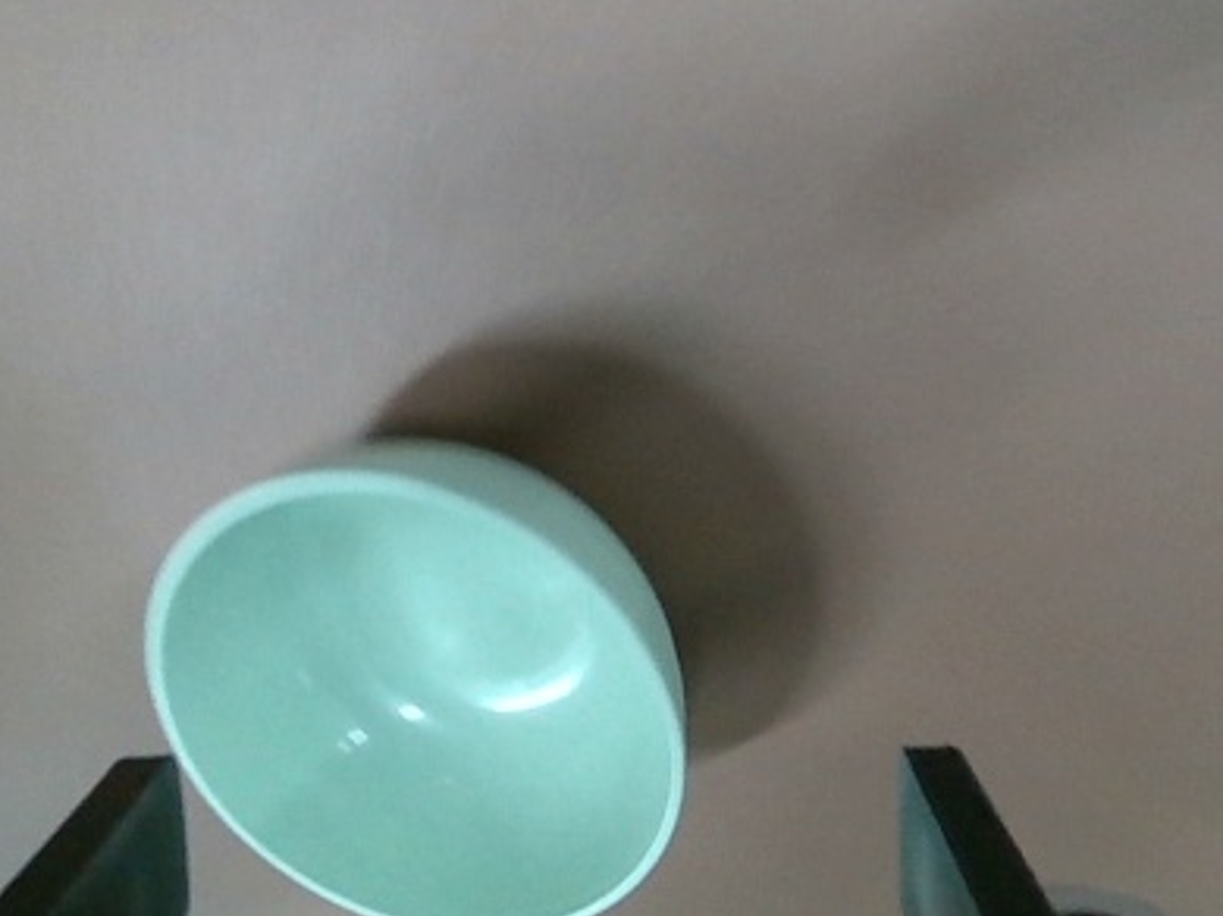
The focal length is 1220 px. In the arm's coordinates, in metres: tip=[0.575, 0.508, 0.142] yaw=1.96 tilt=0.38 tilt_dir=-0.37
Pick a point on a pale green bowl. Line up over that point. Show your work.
Pale green bowl: at (415, 679)
Spot straight below the gripper: (732, 358)
Gap right in the image ≈ -0.084 m
Gap up in the image ≈ -0.100 m
Image right, in the arm's axes = (cos(yaw), sin(yaw)) = (cos(1.96), sin(1.96)) = (-0.379, 0.925)
Image up, in the arm's axes = (-sin(yaw), cos(yaw)) = (-0.925, -0.379)
Move = gap right × image right + gap up × image up = -0.084 × (-0.379, 0.925) + (-0.100) × (-0.925, -0.379) = (0.124, -0.040) m
New position = tip + move = (0.575, 0.508) + (0.124, -0.040) = (0.699, 0.468) m
Distance to move = √(0.124² + (-0.040)²) = 0.130 m
Already lined up (within 0.02 m)? 0.130 ≥ 0.02, so no
